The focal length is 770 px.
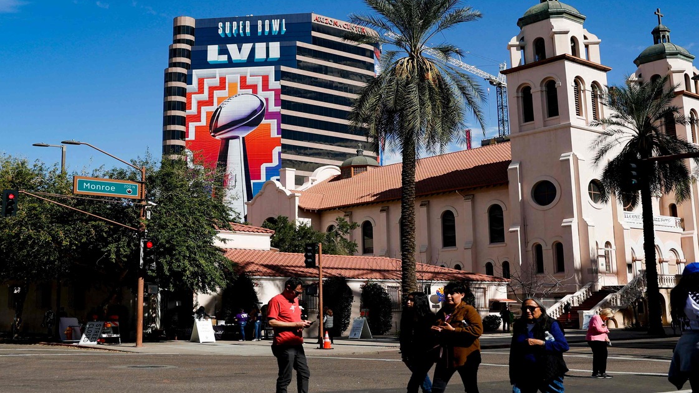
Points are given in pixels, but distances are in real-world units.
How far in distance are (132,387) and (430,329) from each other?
6454 mm

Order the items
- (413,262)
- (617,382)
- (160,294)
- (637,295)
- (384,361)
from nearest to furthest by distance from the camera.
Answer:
(617,382)
(384,361)
(413,262)
(160,294)
(637,295)

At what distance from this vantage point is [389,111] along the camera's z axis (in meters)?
31.3

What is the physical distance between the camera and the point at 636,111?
36.8m

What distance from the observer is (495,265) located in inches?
2087

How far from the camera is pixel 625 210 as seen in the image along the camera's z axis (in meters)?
52.3

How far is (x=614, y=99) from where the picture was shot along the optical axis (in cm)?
3787

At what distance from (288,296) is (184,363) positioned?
1041cm

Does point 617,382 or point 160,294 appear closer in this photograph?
point 617,382

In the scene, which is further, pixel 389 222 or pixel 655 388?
pixel 389 222

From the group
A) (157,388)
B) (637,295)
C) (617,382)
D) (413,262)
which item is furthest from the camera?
(637,295)

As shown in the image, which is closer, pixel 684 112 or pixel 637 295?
pixel 637 295

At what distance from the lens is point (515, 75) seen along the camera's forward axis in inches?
2128

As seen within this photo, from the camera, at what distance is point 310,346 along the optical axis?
29.2 metres

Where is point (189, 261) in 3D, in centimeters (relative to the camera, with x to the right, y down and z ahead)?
(-657, 268, 3098)

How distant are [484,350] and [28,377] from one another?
1642 cm

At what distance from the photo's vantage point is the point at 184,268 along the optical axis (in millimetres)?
30817

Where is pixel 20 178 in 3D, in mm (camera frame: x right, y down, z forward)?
(-18375, -1016, 41404)

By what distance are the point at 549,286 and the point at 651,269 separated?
13.7 m

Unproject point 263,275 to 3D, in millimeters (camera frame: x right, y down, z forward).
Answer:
(-4131, 3804, 36669)

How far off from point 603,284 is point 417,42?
23.9 meters

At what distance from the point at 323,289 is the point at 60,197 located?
1305 centimetres

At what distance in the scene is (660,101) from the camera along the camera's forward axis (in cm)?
3746
